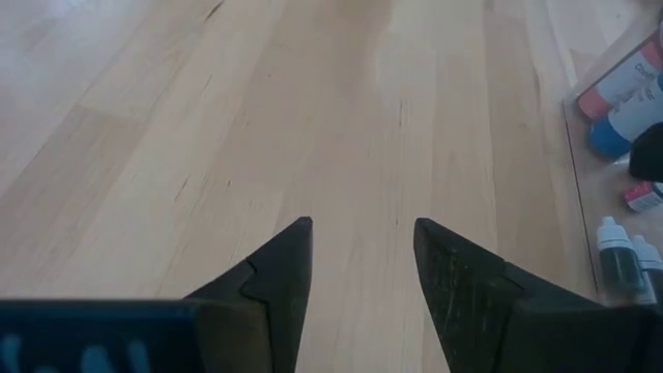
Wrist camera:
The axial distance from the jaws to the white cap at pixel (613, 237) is 9 cm.
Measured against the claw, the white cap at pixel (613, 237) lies right.
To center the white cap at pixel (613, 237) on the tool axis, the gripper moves 17 cm right and 5 cm down.
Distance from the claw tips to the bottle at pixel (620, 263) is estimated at 19 cm.
